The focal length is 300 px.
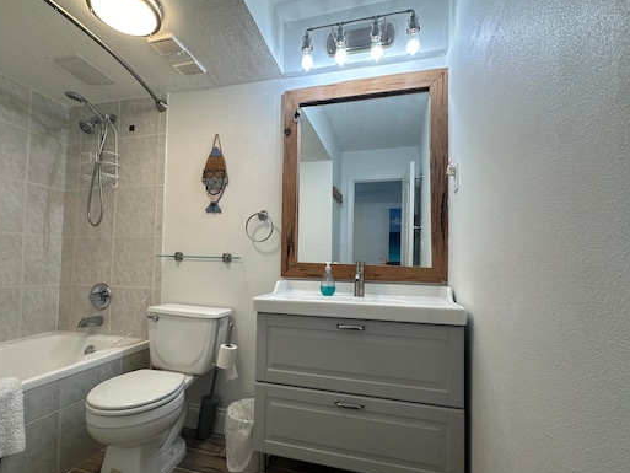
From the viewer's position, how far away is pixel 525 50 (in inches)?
27.5

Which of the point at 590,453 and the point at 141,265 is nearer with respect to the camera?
the point at 590,453

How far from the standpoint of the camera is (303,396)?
1.20 meters

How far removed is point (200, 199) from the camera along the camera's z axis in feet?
6.39

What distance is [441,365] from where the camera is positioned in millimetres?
1113

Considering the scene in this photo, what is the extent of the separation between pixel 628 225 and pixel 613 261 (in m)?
0.05

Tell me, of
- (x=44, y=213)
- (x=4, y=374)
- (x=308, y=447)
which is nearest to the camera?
(x=308, y=447)

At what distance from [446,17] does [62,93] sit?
2.51m

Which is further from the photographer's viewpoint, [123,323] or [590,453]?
[123,323]

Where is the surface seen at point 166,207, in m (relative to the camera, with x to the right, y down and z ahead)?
(-1.03, -0.20, 2.00)

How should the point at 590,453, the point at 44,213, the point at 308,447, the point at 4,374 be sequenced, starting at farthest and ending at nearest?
the point at 44,213
the point at 4,374
the point at 308,447
the point at 590,453

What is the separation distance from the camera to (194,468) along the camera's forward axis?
1.42 meters

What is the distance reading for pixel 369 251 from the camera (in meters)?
1.67

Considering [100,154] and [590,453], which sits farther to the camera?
[100,154]

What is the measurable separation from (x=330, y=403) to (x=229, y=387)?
899 millimetres

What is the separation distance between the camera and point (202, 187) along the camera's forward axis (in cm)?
196

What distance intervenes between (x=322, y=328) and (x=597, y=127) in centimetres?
100

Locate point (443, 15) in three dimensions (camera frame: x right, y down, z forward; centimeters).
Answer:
(66, -114, 167)

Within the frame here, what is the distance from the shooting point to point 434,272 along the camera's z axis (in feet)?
5.17

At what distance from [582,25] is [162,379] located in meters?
1.80

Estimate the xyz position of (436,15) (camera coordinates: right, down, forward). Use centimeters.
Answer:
(62, -115, 167)

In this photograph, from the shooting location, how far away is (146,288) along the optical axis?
6.45 feet

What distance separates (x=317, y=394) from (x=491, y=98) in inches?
46.8
